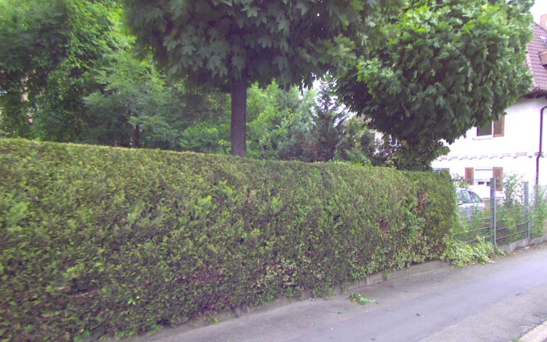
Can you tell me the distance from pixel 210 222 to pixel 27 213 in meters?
1.53

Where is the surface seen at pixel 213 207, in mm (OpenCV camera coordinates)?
(-553, 326, 3798)

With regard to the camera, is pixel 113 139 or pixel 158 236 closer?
pixel 158 236

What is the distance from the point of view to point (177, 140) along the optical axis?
340 inches

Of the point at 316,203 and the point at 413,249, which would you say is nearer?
the point at 316,203

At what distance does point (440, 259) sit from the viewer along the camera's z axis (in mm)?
7439

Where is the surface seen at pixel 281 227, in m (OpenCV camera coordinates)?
(0.08, 0.58, 4.42)

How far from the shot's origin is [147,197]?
335 cm

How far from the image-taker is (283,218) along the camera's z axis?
444 centimetres

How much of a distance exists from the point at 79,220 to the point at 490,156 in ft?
86.8

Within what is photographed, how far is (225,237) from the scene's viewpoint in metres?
3.89

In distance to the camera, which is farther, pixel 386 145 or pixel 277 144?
pixel 277 144

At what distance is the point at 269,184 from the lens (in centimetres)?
433

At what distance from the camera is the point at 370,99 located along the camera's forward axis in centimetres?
741

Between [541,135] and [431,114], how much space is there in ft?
64.6

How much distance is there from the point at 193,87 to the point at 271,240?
1.91 meters

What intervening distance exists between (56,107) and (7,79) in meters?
1.55

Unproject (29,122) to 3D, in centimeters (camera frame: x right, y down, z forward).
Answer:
(-578, -111, 967)

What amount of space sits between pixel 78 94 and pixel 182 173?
7527 millimetres

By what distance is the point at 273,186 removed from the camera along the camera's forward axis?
4.37 meters

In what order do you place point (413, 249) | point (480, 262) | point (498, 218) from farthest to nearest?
point (498, 218) → point (480, 262) → point (413, 249)

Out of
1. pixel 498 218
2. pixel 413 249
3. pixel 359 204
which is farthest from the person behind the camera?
pixel 498 218

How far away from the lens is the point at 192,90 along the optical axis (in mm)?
4870
